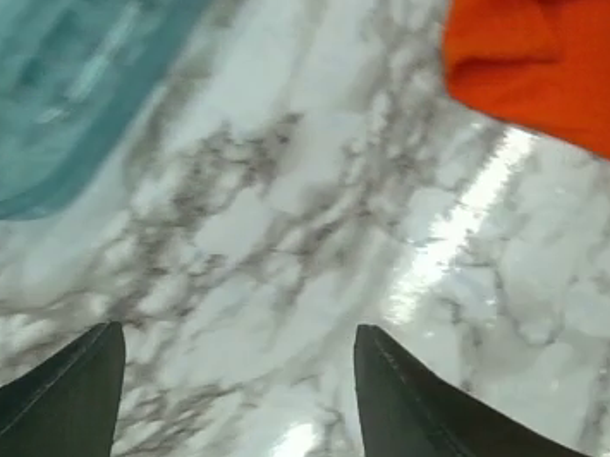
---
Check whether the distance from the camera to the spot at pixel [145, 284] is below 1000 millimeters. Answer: yep
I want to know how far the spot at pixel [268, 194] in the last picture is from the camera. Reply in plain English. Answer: It's roughly 480 millimeters from the lens.
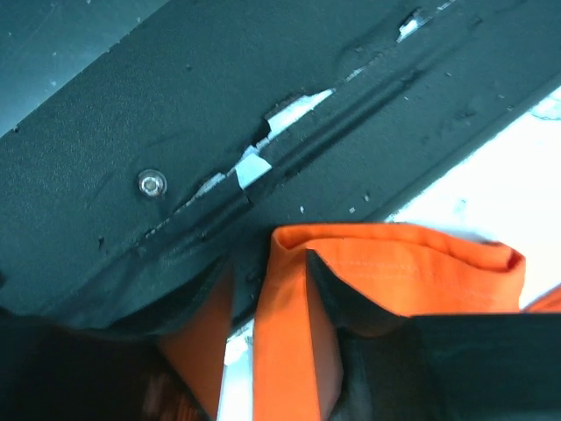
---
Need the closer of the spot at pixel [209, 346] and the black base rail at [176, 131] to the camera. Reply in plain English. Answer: The spot at pixel [209, 346].
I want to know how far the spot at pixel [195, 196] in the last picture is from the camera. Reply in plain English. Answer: The spot at pixel [195, 196] in the last picture sits about 146 millimeters away.
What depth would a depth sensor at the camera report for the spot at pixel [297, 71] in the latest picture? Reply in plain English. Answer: About 139 millimeters.
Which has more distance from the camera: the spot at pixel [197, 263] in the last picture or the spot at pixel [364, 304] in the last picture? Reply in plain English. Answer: The spot at pixel [197, 263] in the last picture is the farther one.
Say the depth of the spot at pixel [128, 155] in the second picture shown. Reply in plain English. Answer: Its depth is about 136 millimeters.
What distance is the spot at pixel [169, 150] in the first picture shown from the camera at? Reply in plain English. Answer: Approximately 500 millimeters.
